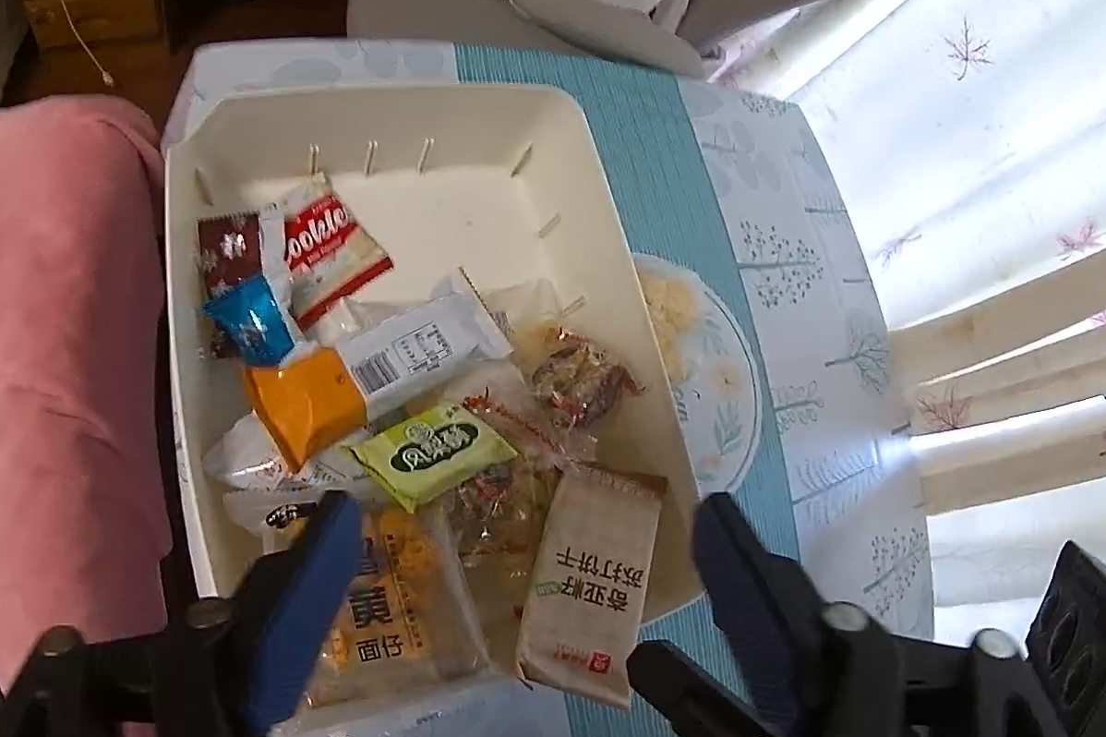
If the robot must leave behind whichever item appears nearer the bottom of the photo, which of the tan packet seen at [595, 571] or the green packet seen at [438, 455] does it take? The green packet
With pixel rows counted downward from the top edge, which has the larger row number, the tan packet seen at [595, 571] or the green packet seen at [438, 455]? The tan packet
